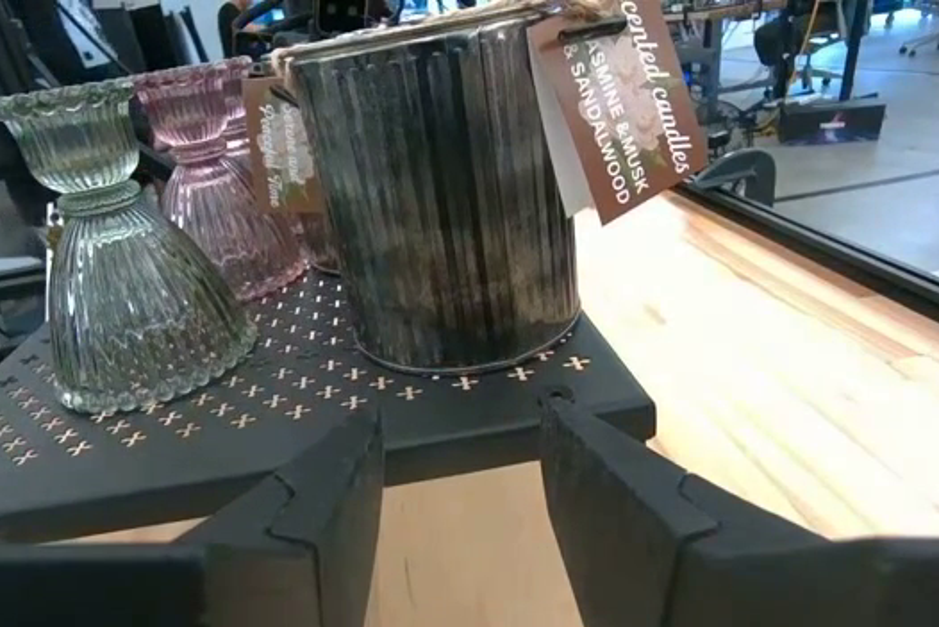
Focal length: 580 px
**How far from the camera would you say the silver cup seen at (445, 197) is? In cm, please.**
About 15.0cm from the camera.

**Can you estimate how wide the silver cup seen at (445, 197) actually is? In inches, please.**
Approximately 2.5in.

